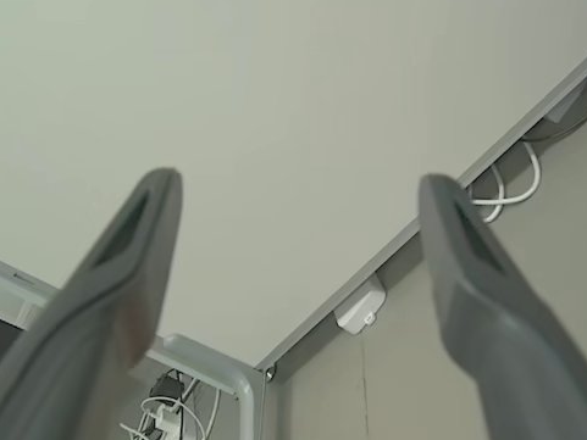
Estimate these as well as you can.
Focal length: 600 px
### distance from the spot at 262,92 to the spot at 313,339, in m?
0.543

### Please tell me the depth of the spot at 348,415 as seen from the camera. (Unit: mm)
931

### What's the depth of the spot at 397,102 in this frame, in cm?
75.7

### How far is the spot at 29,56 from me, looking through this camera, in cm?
71.8

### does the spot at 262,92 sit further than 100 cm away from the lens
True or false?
false

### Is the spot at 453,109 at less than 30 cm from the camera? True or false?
false

